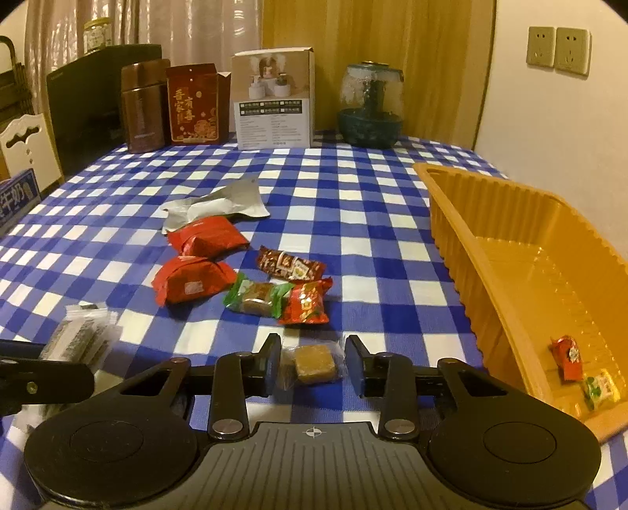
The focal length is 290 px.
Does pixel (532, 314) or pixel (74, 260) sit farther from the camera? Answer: Pixel (74, 260) is deeper.
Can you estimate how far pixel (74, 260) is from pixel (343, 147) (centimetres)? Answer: 46.3 cm or so.
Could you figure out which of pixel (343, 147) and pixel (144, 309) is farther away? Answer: Pixel (343, 147) is the more distant one.
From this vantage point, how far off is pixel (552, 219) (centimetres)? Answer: I'd say 25.5 cm.
